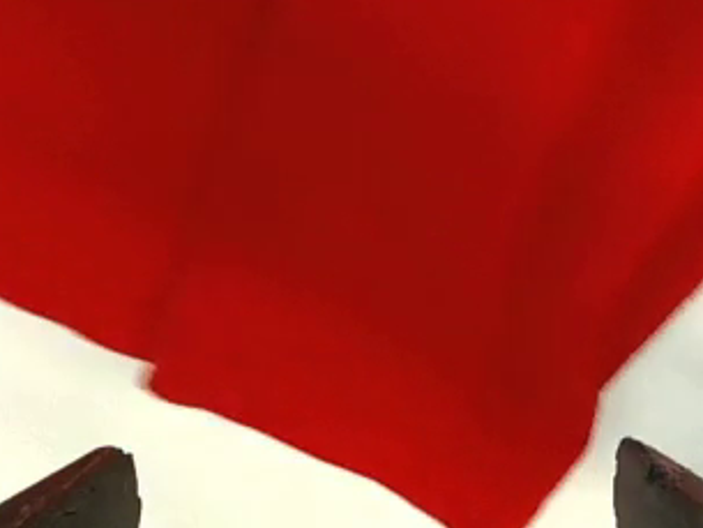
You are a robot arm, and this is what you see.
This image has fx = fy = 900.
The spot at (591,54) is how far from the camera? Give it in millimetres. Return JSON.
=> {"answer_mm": 182}
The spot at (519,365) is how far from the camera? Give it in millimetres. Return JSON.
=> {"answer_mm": 228}
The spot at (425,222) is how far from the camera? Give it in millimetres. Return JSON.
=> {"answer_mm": 212}
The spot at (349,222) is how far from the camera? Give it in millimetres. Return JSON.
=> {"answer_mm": 217}
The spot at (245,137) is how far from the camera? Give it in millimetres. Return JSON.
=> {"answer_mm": 212}
